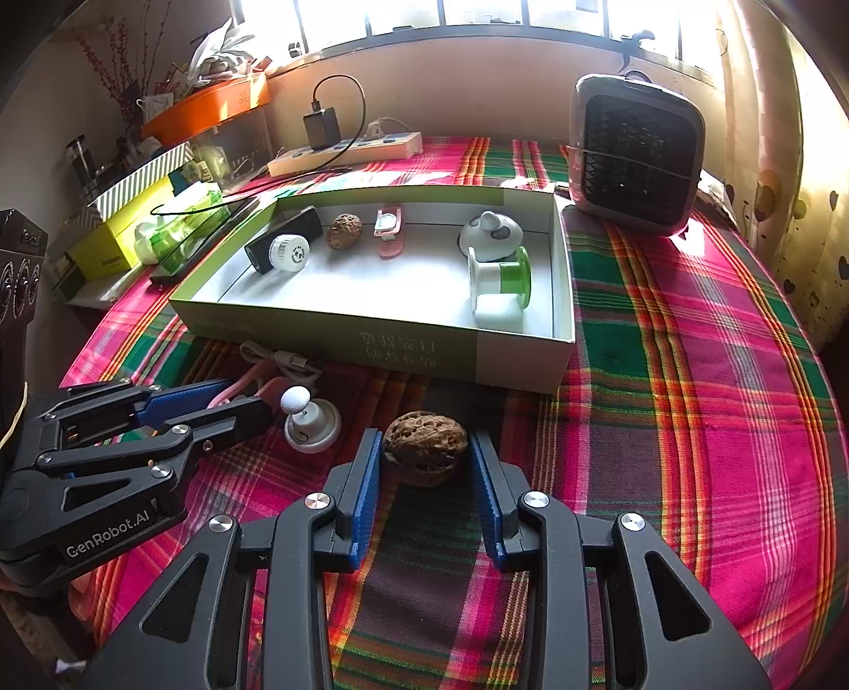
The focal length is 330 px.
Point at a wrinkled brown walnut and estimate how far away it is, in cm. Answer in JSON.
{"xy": [423, 444], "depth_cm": 10.4}
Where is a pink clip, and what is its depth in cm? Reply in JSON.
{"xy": [387, 226], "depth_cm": 20.7}
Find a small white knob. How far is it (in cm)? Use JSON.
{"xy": [290, 250], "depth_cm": 21.0}
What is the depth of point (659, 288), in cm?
17.8
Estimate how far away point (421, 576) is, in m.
0.098
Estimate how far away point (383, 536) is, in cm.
10.9
